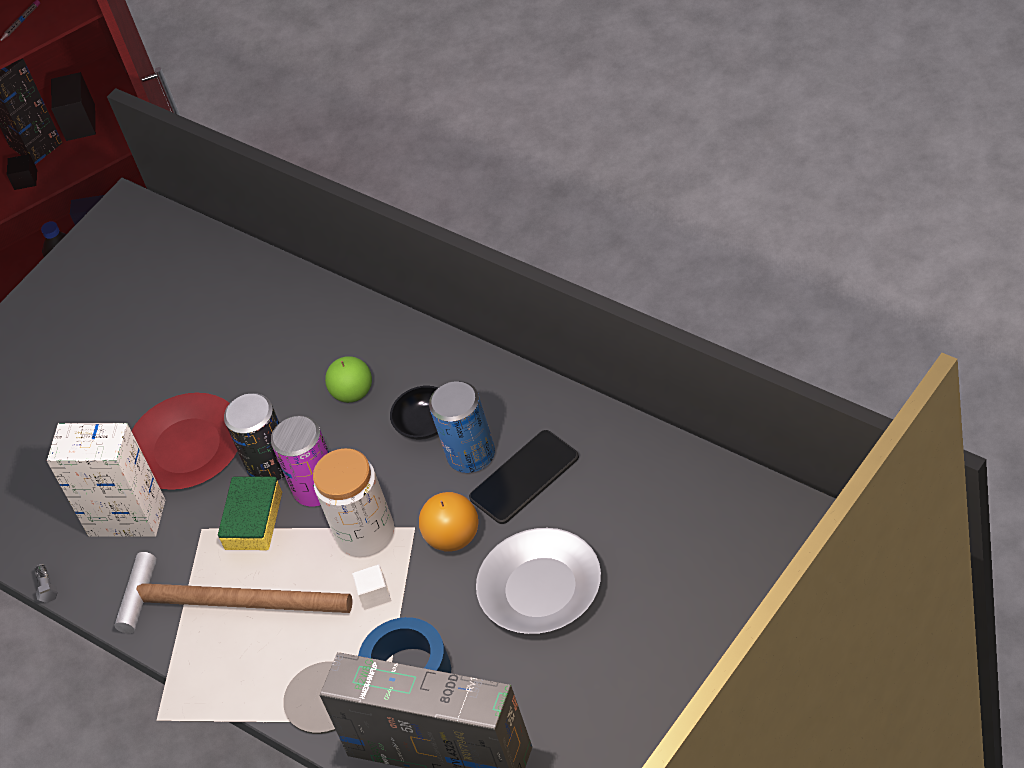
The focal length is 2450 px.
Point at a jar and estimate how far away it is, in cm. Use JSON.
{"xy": [353, 502], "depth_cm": 310.0}
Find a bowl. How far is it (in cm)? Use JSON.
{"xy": [414, 414], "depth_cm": 332.5}
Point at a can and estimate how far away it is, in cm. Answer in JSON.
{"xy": [254, 434], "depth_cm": 321.4}
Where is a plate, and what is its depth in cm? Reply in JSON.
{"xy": [538, 580], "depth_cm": 311.9}
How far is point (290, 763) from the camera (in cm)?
389.7
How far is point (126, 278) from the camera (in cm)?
359.0
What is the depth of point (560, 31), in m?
4.833
